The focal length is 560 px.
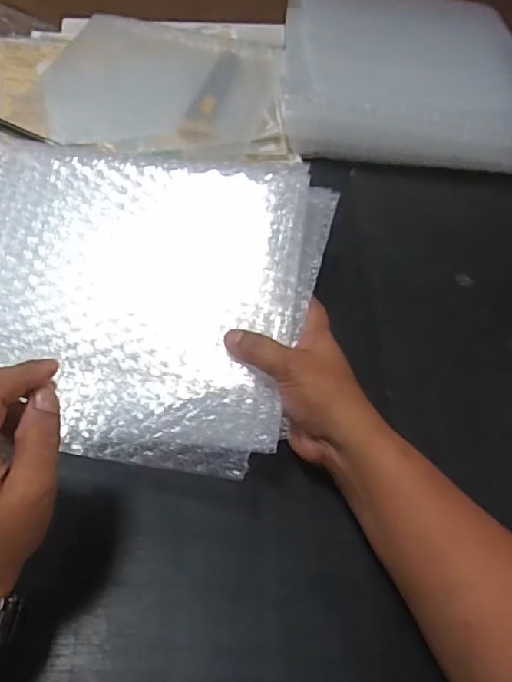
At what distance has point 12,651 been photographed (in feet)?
1.029

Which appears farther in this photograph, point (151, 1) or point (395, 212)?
point (151, 1)

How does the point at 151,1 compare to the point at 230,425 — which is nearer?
the point at 230,425

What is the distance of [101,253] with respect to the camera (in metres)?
0.419

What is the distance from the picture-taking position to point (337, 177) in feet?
1.995

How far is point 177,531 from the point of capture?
357 millimetres

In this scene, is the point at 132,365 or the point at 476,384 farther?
the point at 476,384

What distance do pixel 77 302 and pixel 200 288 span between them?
0.092 meters

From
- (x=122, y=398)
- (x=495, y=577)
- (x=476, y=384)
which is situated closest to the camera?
(x=495, y=577)

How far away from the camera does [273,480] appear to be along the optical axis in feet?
1.255

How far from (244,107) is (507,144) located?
27.5 centimetres

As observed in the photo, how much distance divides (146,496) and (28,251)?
0.669 feet

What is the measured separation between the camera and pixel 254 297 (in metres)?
0.397

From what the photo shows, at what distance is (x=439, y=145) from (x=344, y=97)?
0.113 m

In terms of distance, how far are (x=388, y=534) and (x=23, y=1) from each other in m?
0.766

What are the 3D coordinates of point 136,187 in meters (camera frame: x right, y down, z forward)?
(-0.095, -0.121, 0.435)

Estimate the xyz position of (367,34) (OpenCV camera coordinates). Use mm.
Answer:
(112, -311, 579)

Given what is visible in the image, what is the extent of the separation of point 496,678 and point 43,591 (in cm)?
25.3

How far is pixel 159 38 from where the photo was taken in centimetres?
66.6

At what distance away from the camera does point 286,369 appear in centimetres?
35.8

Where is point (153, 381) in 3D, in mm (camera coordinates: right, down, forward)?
(-72, 28, 387)

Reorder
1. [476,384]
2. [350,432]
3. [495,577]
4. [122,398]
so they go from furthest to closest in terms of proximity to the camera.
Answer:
[476,384] > [122,398] > [350,432] > [495,577]

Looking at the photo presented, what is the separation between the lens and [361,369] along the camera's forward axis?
19.03 inches
